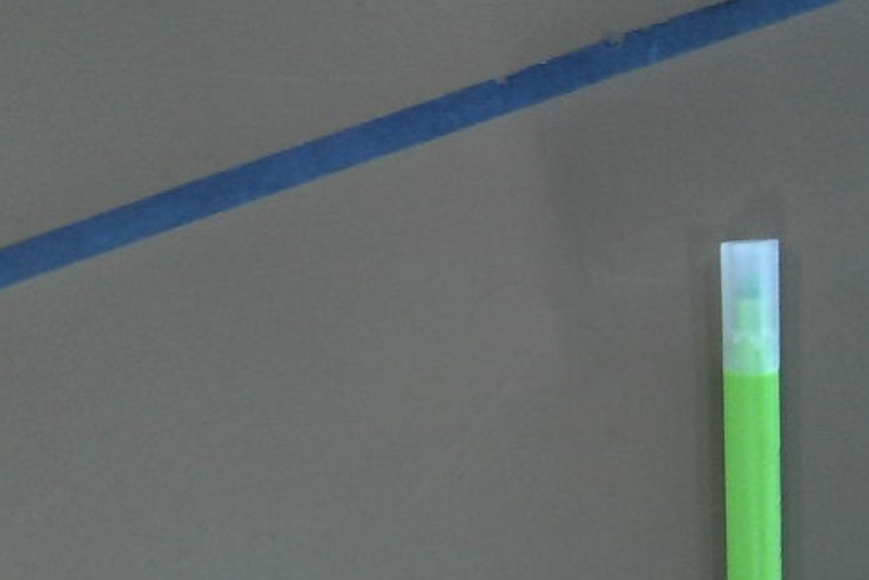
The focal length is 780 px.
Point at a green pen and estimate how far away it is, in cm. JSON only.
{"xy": [748, 328], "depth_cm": 22.0}
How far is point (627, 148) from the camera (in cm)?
21.9
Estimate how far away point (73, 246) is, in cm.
21.3
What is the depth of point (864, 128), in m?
0.221
